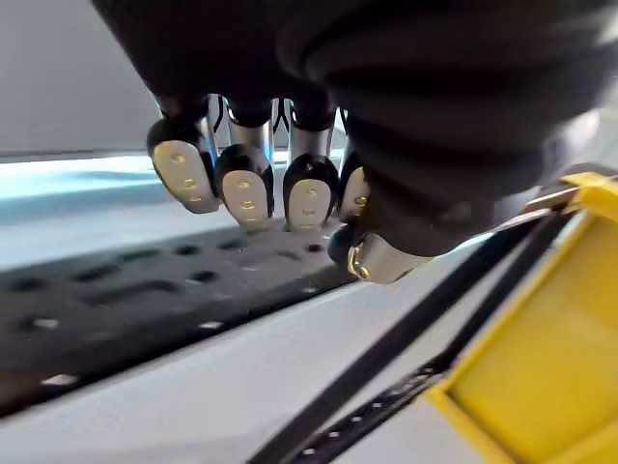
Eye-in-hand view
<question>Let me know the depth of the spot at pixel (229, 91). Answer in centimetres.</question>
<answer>About 7.2 cm.</answer>
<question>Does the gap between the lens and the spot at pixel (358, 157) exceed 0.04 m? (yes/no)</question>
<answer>yes</answer>
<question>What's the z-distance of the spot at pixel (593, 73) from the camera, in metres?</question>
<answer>Looks like 0.045 m.</answer>
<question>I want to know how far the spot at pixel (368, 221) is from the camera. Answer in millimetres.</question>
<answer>It's roughly 98 mm from the lens.</answer>
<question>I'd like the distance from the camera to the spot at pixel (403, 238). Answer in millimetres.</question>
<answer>It's 90 mm away.</answer>
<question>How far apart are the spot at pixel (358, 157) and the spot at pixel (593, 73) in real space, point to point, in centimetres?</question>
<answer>I'd say 4.9 cm.</answer>
